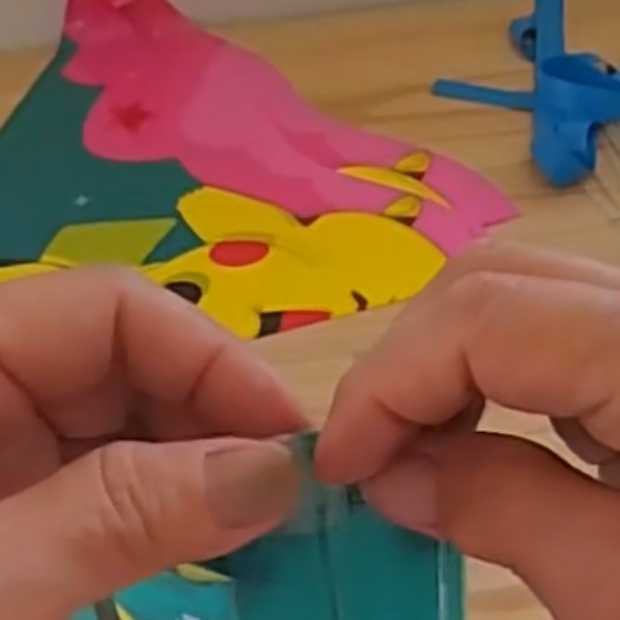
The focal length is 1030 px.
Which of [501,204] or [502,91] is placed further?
[502,91]

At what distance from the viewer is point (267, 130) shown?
0.92m

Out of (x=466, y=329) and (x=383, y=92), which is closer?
(x=466, y=329)

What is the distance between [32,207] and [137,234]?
0.319 feet

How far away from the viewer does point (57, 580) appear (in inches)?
6.80

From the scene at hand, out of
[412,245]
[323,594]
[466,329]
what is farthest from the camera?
[412,245]

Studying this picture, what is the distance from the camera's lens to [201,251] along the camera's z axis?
0.81 meters

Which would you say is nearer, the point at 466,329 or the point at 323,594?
the point at 466,329

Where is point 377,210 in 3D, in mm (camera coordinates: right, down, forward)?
(54, -78, 819)

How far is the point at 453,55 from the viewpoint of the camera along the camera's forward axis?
968 millimetres

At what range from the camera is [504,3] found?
1028 millimetres

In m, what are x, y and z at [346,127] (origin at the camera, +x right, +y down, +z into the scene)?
(0.033, -0.157, 0.912)

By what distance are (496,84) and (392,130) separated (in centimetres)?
11.0

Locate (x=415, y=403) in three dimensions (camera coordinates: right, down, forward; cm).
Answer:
(1.9, 1.6, 17.9)

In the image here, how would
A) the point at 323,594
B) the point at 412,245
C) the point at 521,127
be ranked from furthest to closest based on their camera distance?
the point at 521,127, the point at 412,245, the point at 323,594

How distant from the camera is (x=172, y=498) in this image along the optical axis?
184mm

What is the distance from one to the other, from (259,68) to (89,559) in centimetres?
84.9

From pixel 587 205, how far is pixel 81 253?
15.42 inches

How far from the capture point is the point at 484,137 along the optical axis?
2.864 ft

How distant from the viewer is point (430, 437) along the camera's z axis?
196 millimetres

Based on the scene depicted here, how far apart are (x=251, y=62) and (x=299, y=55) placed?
45 millimetres

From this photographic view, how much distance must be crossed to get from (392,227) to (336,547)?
23.54 inches

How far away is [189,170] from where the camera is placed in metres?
0.89
